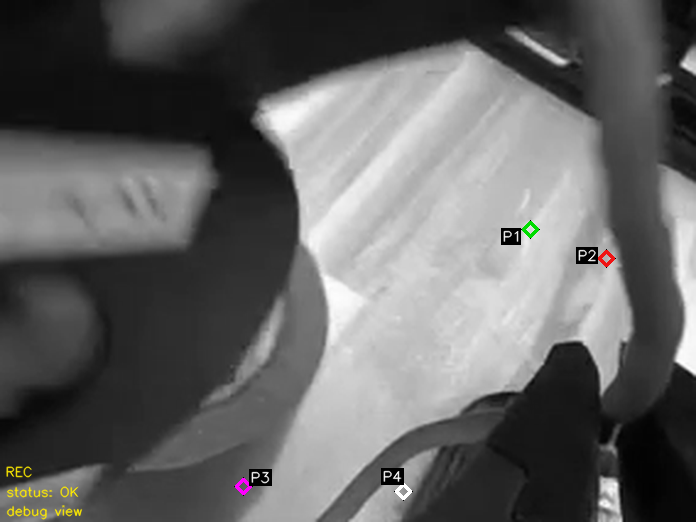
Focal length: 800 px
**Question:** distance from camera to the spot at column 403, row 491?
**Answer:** 30.0 cm.

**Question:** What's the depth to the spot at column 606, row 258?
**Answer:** The camera is 41.2 cm from the spot at column 606, row 258.

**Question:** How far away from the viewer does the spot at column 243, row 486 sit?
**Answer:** Approximately 24.7 cm.

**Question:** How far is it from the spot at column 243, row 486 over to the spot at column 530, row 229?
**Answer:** I'd say 22.2 cm.

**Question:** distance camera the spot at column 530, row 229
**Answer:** It's 41.0 cm away.

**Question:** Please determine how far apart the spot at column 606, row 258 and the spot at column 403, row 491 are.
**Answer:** Just about 18.5 cm.

